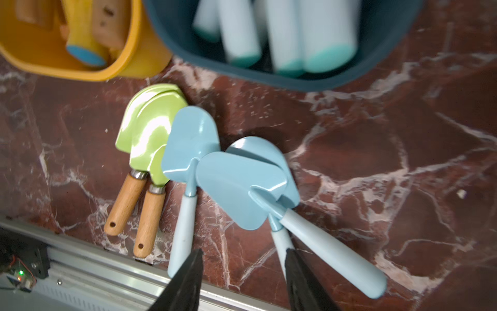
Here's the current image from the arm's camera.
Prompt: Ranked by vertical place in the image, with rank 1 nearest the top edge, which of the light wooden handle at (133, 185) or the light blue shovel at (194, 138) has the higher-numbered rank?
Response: The light wooden handle

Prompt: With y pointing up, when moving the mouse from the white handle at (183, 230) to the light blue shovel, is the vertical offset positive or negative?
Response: Positive

